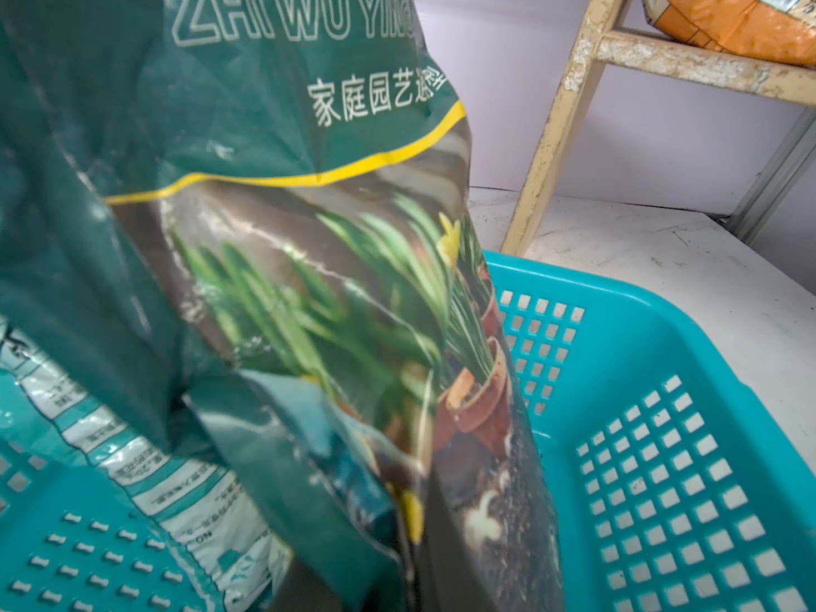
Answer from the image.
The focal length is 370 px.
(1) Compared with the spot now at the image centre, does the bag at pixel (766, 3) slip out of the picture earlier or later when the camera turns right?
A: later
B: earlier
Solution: A: later
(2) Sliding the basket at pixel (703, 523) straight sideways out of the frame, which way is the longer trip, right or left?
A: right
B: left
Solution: B: left
